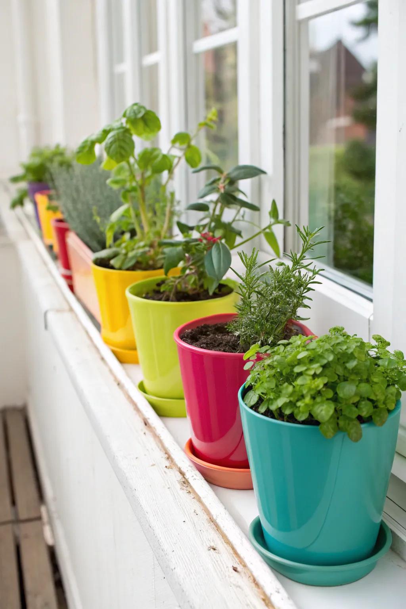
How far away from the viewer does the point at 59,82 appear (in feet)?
8.47

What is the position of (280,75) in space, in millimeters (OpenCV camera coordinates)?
(123, -362, 960)

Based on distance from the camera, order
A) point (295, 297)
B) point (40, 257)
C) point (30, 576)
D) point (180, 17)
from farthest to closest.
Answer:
point (40, 257) > point (30, 576) > point (180, 17) > point (295, 297)

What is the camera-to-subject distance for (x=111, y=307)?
3.85 feet

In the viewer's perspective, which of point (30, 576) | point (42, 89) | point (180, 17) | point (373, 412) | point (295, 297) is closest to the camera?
point (373, 412)

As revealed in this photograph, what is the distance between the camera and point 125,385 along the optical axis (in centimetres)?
104

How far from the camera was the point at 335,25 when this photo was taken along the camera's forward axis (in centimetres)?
114

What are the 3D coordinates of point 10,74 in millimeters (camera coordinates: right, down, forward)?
(-1188, -1421, 3748)

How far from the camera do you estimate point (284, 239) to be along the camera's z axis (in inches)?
40.5

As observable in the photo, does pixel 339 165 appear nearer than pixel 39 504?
Yes

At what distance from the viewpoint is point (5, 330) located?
2.92m

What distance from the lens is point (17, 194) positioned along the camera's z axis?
2939 mm

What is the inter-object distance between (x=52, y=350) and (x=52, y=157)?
944mm

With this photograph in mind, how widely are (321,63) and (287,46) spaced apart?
0.33 m

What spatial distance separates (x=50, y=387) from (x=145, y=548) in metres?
1.19

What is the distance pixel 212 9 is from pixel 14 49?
8.97 feet

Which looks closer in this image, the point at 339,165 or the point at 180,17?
the point at 339,165

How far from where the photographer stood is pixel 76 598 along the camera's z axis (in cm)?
160

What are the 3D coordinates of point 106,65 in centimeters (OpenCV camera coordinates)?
(-34, -85, 216)

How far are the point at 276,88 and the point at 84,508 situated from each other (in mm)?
945

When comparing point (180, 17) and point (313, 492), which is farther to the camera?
point (180, 17)

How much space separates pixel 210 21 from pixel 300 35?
0.51m

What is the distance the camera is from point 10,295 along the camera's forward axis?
9.45ft
